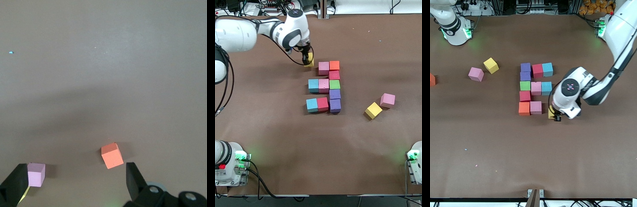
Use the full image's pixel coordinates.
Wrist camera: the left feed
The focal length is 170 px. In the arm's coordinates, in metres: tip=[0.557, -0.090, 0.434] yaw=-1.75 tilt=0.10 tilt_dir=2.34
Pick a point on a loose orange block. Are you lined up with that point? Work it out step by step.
Loose orange block: pixel (111, 155)
Spot straight below the gripper: (91, 96)
Offset right in the picture ≈ 0.070 m
Offset up in the picture ≈ -0.198 m
Picture right, in the arm's axes = (cos(yaw), sin(yaw)) = (cos(-1.75), sin(-1.75)) = (-0.178, -0.984)
Picture up, in the arm's axes = (-sin(yaw), cos(yaw)) = (0.984, -0.178)
Move = offset right * picture right + offset up * picture up = 0.070 * (-0.178, -0.984) + (-0.198) * (0.984, -0.178) = (-0.207, -0.034) m
New position = tip + move = (0.557, -0.090) + (-0.207, -0.034) = (0.350, -0.124) m
Length of the move = sqrt((-0.207)^2 + (-0.034)^2) = 0.210 m
Lined up (within 0.02 m)? 0.210 >= 0.02, so no
